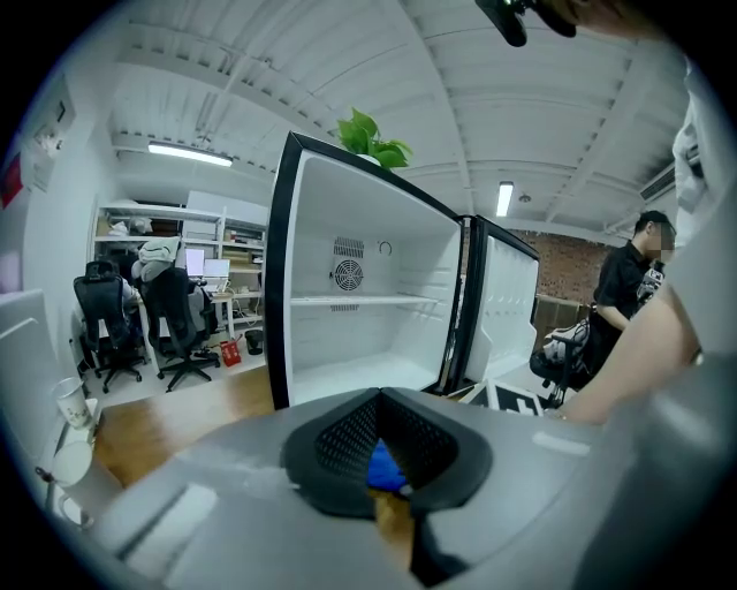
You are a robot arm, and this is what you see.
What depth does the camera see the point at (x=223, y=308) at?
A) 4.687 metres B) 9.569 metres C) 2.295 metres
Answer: C
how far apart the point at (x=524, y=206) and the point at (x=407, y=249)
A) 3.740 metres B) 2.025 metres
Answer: A
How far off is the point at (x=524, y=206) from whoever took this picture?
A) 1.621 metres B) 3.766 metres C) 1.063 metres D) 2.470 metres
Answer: D
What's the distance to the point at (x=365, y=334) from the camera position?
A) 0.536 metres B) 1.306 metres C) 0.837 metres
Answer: A
